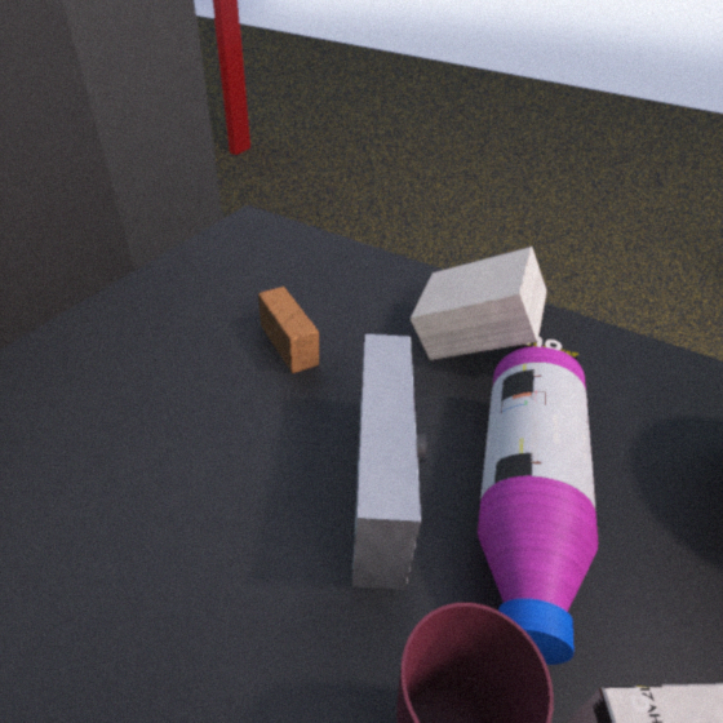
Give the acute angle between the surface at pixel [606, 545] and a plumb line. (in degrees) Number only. 90
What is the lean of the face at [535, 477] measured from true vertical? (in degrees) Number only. 74
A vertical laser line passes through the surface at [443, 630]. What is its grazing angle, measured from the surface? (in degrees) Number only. 3
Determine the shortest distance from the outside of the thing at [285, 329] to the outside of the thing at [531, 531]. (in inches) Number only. 4.6
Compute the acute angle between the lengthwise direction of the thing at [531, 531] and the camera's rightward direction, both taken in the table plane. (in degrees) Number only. 76
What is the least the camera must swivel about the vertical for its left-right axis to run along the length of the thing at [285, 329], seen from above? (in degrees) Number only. 61
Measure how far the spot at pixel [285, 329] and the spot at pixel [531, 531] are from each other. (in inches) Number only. 7.9
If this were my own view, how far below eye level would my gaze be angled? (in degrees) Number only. 42
